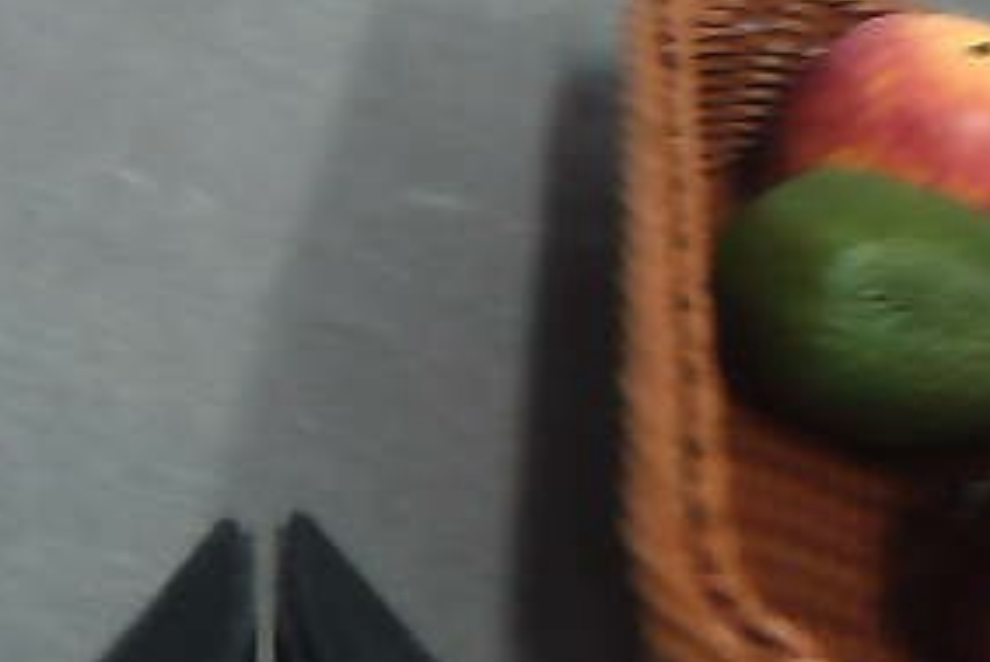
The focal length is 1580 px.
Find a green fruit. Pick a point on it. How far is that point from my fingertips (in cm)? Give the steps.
Where the fingertips would meet: pixel (279, 565), depth ≈ 12.3 cm
Green fruit: pixel (890, 313), depth ≈ 35.0 cm
Ahead = object depth − fingertip depth = 35.0 − 12.3 = 22.7 cm
Right of the fingertips ≈ 13.6 cm
Down from the fingertips ≈ -0.1 cm
Straight-line distance = √(ahead² + right² + down²) = √(22.7² + 13.6² + (-0.1)²) = 26.5 cm
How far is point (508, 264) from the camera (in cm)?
42.9
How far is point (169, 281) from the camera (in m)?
0.378
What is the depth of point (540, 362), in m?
0.393
